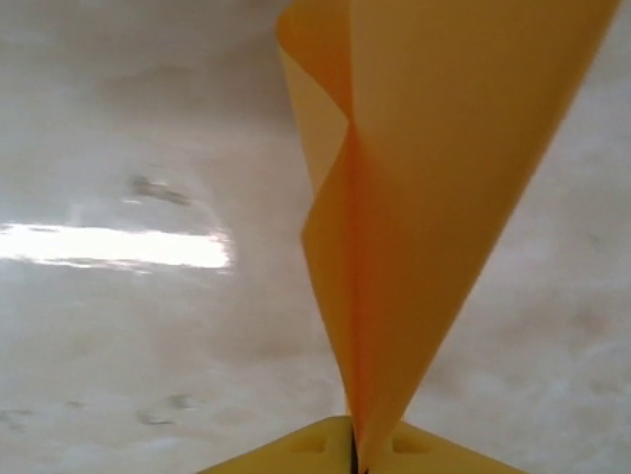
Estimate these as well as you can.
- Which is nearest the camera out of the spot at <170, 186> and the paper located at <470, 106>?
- Looks like the paper located at <470, 106>.
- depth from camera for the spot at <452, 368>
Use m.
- About 0.200 metres from the camera.
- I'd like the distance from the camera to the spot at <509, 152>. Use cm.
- Roughly 5.2 centimetres.
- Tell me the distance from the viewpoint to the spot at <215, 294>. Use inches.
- That's 6.2 inches.
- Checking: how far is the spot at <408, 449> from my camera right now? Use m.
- About 0.078 metres from the camera.
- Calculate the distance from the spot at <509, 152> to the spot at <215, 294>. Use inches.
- I get 4.7 inches.
